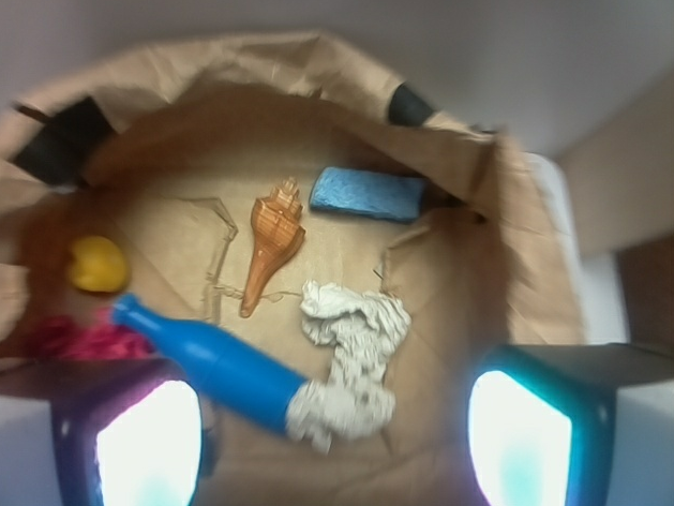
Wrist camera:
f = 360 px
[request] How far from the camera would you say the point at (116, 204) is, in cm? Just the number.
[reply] 21.8
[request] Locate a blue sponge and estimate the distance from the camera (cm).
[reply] (368, 195), 22.8 centimeters
